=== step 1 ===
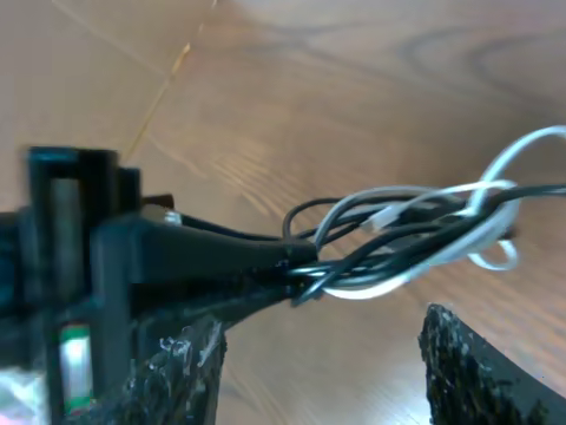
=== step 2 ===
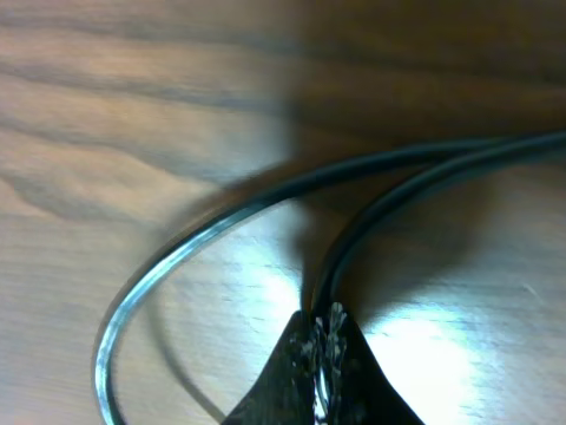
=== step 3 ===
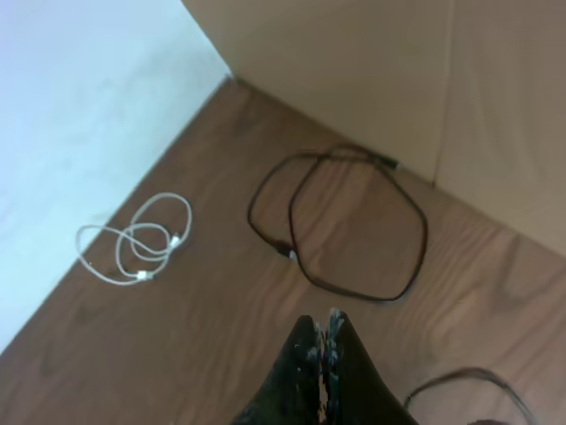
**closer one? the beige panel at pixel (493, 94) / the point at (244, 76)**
beige panel at pixel (493, 94)

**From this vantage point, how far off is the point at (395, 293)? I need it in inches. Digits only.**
19.2

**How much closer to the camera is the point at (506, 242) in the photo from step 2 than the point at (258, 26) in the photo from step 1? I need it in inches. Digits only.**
23.1

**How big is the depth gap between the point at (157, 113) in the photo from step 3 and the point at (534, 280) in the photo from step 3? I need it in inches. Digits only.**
7.5

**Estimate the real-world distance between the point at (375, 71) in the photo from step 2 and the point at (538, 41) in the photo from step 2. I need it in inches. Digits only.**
1.1

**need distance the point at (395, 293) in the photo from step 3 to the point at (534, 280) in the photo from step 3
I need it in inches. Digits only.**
6.6

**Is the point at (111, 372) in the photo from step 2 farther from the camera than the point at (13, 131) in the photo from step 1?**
nope

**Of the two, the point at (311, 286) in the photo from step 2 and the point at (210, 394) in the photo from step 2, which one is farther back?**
point at (210, 394) in the photo from step 2

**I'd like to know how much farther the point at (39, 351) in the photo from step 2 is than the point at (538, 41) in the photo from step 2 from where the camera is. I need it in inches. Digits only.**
3.2

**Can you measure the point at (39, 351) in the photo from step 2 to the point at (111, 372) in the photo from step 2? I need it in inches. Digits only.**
1.1

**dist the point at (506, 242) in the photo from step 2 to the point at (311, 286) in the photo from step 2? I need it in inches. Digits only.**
1.8

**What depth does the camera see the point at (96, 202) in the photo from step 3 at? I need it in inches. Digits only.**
25.1

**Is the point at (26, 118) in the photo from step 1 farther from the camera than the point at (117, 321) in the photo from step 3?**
yep

